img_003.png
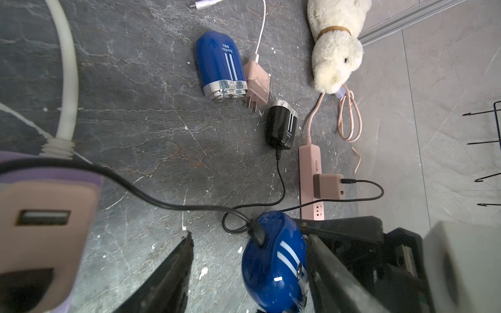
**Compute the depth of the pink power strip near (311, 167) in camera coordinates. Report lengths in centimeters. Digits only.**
32.7

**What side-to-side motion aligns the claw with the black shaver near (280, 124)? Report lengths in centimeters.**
right: 4.7

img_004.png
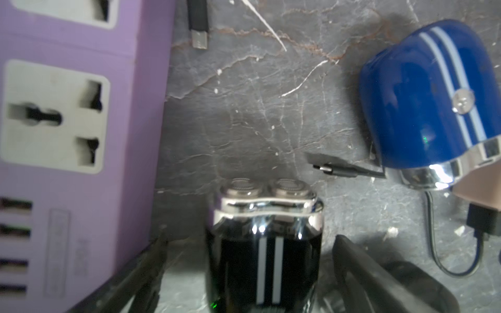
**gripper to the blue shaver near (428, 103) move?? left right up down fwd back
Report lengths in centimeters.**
right: 7.8, up: 7.0, forward: 1.4

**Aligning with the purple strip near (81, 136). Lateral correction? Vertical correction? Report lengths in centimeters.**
left: 6.1, up: 6.3

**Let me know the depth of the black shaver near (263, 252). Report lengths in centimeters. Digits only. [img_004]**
7.1

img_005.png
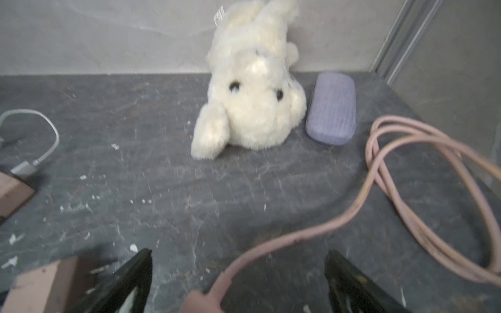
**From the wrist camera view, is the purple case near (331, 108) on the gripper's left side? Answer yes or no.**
no

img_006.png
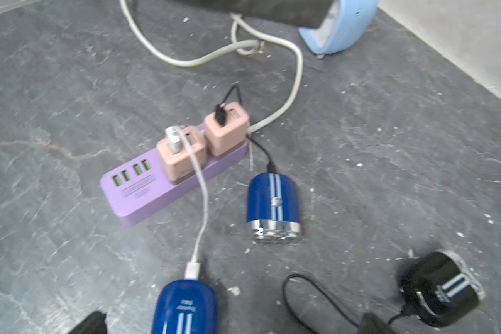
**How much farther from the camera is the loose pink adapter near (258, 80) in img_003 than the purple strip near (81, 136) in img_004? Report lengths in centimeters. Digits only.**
17.2

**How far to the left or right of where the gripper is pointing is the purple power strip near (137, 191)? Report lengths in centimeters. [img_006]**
left: 9.9

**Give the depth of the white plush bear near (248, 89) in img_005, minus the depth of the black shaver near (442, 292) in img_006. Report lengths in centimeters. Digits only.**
-6.1

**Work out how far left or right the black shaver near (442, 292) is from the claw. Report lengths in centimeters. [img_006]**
right: 19.7

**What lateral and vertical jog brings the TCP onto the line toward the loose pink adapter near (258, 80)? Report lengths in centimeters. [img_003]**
right: 1.2, up: 5.8

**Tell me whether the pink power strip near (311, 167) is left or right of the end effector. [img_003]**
right

